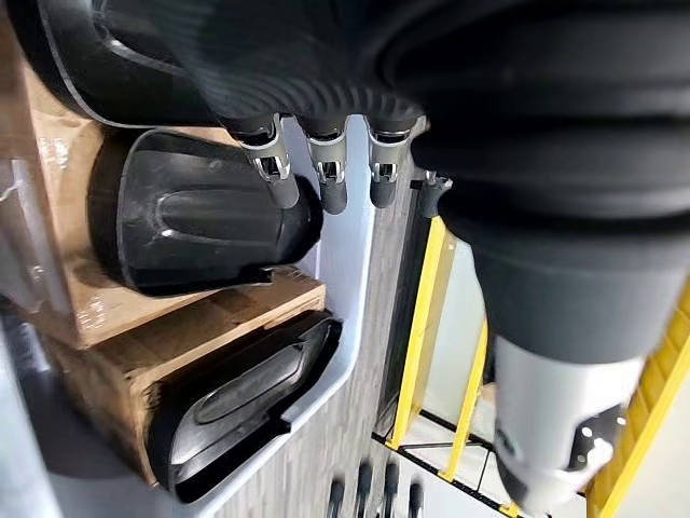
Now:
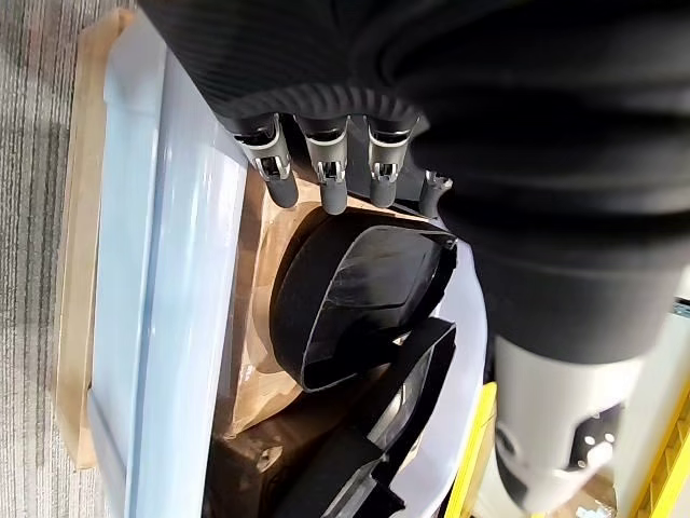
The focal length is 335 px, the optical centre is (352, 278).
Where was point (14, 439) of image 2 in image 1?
out of view
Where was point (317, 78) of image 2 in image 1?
on the gripper
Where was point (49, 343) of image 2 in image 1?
out of view
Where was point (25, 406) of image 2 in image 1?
out of view
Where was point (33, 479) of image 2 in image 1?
out of view
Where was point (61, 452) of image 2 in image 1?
out of view
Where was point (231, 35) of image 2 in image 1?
on the gripper
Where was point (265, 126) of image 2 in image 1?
on the gripper
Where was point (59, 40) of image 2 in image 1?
out of view
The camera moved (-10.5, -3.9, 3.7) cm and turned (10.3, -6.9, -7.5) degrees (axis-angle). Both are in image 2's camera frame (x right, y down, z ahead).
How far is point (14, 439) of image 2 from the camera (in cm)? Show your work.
In image 1: out of view, so can't triangulate
Depth ≈ 42.6 cm
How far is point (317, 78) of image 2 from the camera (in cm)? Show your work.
In image 1: it moves with the camera, so can't triangulate
Depth ≈ 7.2 cm
